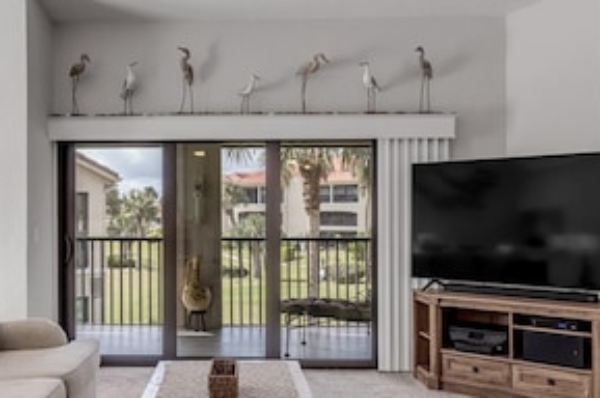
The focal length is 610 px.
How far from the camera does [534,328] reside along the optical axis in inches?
163

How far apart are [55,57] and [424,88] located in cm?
302

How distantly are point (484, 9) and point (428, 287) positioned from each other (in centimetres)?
222

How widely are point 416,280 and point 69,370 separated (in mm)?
2885

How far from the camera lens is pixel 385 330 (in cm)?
494

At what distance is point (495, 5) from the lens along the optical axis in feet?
16.1

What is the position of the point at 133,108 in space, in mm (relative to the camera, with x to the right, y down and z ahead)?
(-1371, -737, 4896)

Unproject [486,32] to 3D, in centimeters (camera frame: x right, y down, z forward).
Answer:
(148, -134, 511)

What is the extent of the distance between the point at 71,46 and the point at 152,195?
140 centimetres

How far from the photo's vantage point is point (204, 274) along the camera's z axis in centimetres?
502

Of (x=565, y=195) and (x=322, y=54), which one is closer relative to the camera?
(x=565, y=195)

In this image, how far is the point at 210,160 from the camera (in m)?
5.01

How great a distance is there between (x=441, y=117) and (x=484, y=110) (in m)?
0.44

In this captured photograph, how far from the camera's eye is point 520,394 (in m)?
4.13

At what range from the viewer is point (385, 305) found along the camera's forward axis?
496 centimetres

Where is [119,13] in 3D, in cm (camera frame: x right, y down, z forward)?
(-145, -148, 476)

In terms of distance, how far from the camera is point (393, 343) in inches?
195

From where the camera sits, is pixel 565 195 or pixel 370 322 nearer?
pixel 565 195

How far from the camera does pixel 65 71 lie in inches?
191

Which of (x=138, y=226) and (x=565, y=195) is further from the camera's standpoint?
(x=138, y=226)

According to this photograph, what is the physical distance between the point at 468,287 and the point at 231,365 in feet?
8.06
